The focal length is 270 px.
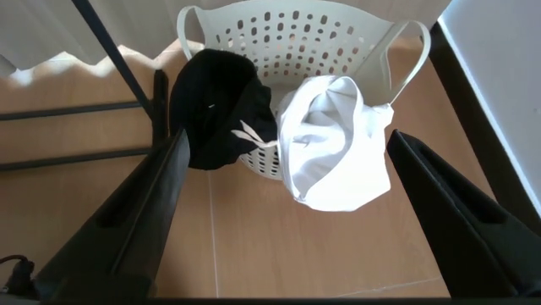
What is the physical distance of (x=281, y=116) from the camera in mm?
442

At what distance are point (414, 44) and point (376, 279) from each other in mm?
856

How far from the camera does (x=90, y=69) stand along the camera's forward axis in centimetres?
92.2

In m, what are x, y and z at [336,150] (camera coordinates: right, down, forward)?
(0.112, -0.003, 0.452)

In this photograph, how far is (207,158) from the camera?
0.451 metres

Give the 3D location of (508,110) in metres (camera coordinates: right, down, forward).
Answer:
(0.668, -0.115, 0.757)

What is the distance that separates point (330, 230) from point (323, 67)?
45.4 centimetres

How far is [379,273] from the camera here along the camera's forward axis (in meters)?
0.703

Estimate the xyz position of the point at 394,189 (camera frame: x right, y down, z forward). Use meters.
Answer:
(0.369, 0.109, 0.804)

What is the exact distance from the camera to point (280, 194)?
776mm

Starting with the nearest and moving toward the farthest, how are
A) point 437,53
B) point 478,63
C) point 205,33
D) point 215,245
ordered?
point 205,33
point 215,245
point 478,63
point 437,53

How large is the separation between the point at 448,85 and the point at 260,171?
29.19 inches

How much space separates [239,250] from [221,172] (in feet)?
0.722

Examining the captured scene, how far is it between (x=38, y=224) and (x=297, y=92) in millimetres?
744

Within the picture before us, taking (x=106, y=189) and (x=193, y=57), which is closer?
(x=193, y=57)

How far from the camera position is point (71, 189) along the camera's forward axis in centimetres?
74.8

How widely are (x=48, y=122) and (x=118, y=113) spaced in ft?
0.674

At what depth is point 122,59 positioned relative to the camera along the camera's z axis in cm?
56.4

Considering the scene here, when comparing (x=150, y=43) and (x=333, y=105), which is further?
(x=150, y=43)

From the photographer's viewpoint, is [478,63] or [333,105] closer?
[333,105]

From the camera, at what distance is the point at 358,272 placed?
70.0 cm

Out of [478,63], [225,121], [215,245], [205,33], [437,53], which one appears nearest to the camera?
[225,121]

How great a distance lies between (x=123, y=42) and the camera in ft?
2.922
